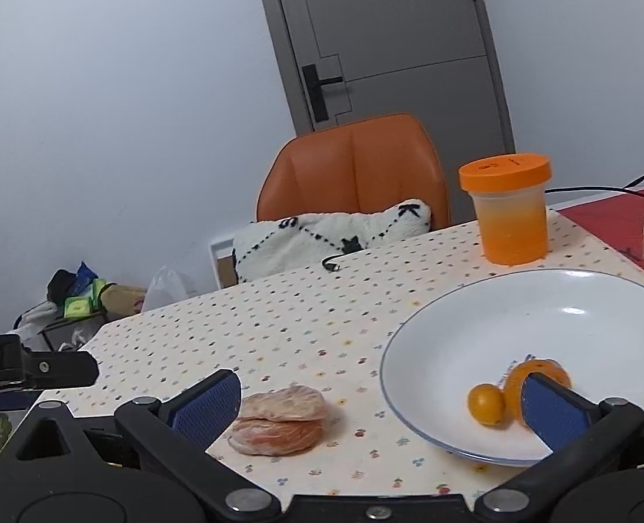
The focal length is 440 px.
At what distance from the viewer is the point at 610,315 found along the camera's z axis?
26.8cm

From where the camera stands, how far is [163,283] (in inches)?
64.81

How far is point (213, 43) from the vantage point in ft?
5.164

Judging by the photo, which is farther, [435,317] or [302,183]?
[302,183]

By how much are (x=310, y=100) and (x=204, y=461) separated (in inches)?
67.19

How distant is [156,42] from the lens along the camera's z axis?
156.5cm

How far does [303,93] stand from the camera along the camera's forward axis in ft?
5.349

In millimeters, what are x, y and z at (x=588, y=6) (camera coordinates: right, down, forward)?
(676, -690, 859)

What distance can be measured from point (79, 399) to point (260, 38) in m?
1.535

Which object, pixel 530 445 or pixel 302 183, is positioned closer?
pixel 530 445

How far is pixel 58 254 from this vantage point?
1850 mm

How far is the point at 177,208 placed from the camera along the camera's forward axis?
1.789 m

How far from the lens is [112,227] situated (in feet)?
5.939

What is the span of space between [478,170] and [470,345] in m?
0.202

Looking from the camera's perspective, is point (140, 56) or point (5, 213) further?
point (5, 213)

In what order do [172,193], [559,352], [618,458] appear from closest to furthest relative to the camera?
[618,458]
[559,352]
[172,193]

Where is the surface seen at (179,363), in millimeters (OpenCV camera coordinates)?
(-156, 108, 450)

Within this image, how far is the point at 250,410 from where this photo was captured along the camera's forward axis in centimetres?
30.6

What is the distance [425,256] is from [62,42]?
6.317 ft

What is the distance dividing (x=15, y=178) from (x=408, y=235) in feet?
6.303

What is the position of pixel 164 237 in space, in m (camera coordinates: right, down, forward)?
(-0.688, -0.106, 1.828)

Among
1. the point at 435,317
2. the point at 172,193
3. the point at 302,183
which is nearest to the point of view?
the point at 435,317

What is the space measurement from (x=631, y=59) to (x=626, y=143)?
23.7 cm
